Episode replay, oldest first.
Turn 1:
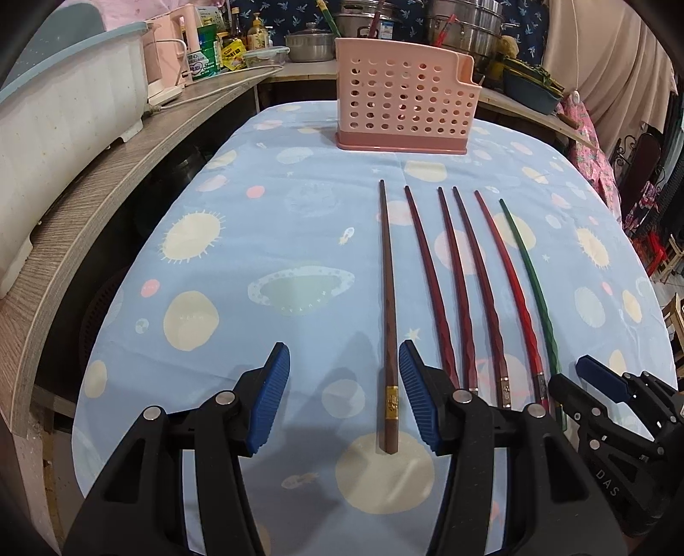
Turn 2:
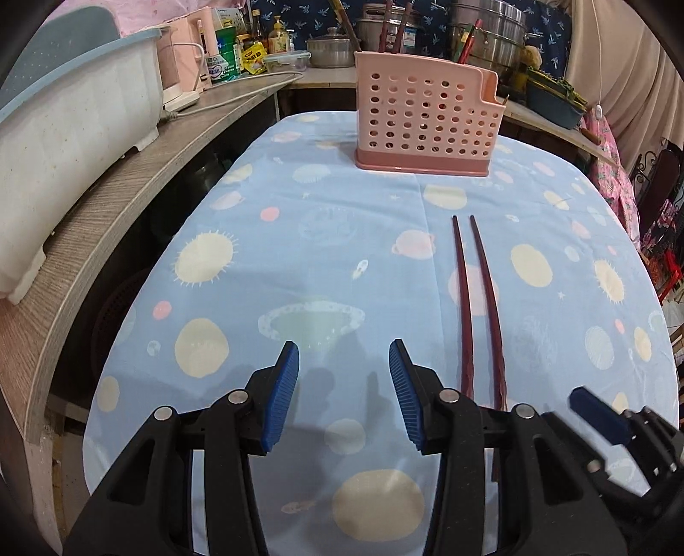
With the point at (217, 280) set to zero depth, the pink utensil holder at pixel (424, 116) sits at 4.1 cm.
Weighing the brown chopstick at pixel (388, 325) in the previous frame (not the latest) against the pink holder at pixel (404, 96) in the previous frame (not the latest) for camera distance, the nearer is the brown chopstick.
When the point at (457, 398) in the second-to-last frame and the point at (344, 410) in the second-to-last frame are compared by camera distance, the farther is the point at (344, 410) in the second-to-last frame.
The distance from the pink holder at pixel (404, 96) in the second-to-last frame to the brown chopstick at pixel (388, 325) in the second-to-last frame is 26.1 cm.
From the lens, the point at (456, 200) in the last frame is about 26.2 cm away.
